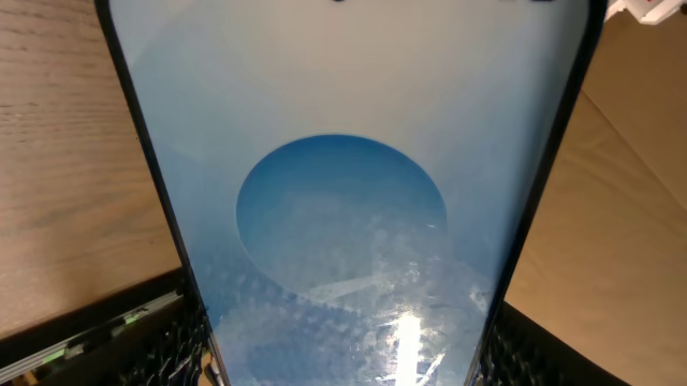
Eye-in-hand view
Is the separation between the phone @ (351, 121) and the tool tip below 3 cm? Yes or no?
no

